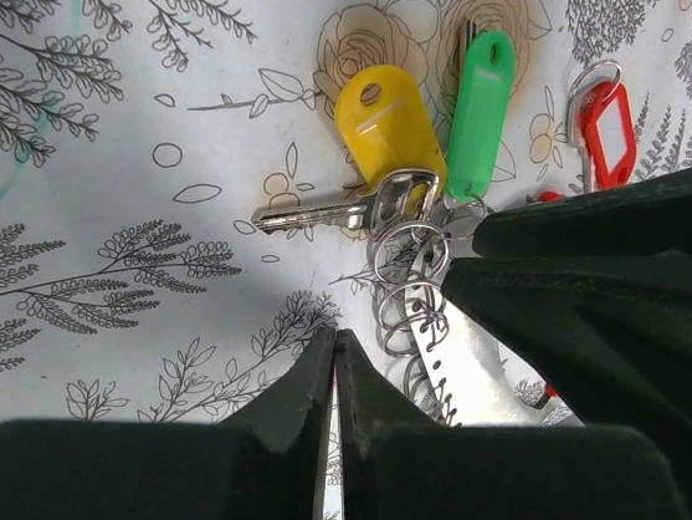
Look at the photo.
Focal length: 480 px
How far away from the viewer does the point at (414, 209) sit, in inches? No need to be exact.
6 in

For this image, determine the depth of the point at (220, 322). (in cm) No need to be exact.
13 cm

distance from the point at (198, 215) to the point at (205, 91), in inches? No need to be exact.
1 in

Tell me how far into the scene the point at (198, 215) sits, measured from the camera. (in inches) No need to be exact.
5 in

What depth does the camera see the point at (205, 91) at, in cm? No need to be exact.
11 cm

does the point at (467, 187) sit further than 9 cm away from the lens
yes

